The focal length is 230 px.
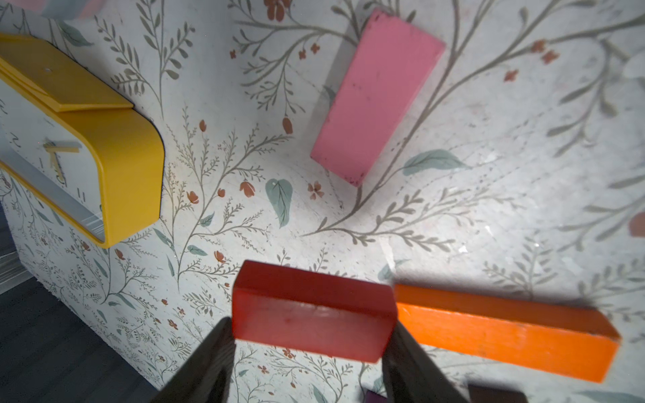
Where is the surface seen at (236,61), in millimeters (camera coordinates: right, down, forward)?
(-41, -68, 121)

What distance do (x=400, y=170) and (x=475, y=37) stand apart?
0.054 m

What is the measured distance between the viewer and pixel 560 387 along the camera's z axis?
0.127 metres

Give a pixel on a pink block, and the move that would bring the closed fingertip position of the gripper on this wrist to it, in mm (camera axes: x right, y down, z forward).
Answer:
(377, 94), offset (25, -89, -6)

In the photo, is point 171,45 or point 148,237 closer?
point 171,45

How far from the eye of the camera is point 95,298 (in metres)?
0.366

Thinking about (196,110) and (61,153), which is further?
(61,153)

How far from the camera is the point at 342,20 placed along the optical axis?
97 millimetres

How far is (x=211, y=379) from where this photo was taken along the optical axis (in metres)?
0.071

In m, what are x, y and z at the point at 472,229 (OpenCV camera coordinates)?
(0.078, 0.015, 0.111)

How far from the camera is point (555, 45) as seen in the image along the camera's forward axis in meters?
0.077

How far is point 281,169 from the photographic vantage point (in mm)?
138

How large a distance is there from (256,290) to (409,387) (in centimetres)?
5.7

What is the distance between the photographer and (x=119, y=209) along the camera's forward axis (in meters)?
0.160

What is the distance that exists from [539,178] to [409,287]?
0.079 m

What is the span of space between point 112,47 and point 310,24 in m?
0.140

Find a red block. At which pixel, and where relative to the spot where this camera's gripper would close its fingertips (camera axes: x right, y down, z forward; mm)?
(314, 303), offset (0, -15, -14)

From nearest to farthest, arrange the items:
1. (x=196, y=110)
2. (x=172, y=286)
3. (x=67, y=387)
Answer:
1. (x=196, y=110)
2. (x=172, y=286)
3. (x=67, y=387)

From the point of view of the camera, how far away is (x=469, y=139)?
0.317 ft
